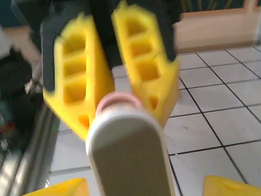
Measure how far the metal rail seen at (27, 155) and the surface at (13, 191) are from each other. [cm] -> approx. 7.3 cm
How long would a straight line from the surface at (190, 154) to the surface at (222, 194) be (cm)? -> approx. 31.8 cm
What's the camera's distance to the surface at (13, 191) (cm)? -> approx. 33.7 cm
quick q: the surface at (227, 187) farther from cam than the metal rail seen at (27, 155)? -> no
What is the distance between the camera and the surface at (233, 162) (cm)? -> approx. 35.0 cm
